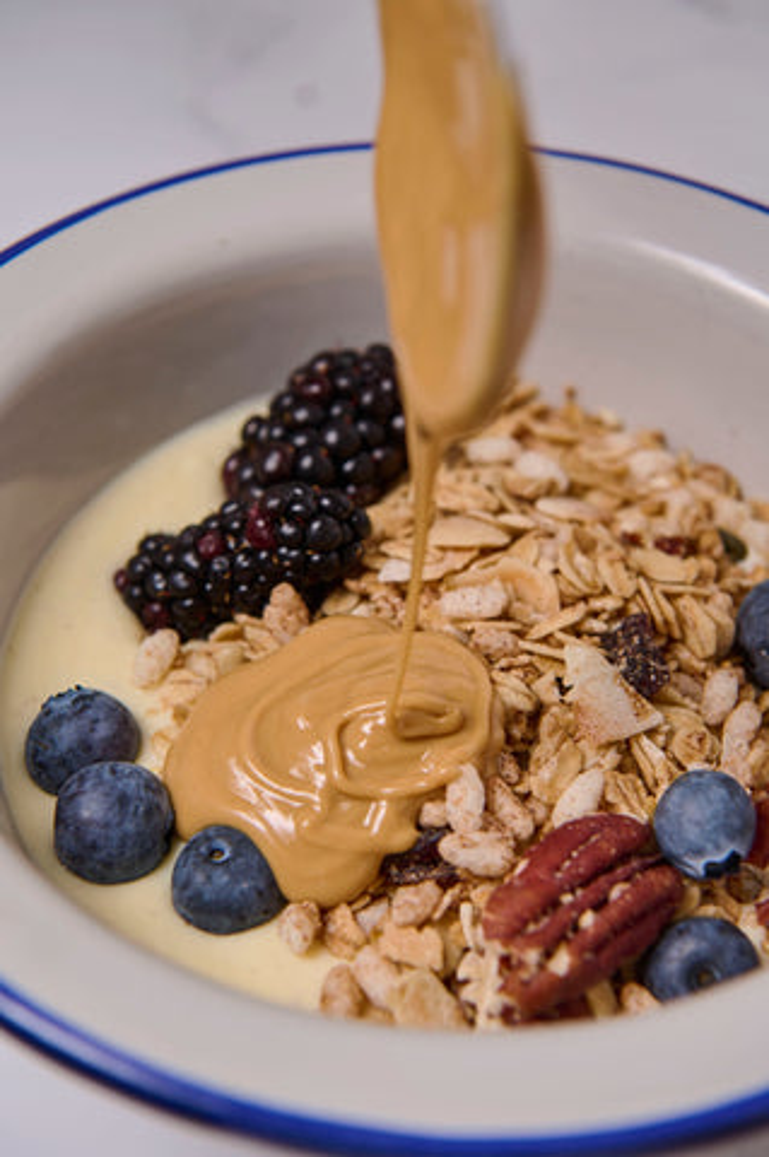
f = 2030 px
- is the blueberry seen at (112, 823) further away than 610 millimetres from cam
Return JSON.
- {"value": false}
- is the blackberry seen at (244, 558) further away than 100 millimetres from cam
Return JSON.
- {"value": true}
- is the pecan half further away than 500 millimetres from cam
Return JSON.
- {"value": false}
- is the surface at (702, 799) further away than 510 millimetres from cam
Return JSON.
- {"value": false}
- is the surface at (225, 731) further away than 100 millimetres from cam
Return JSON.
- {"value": true}
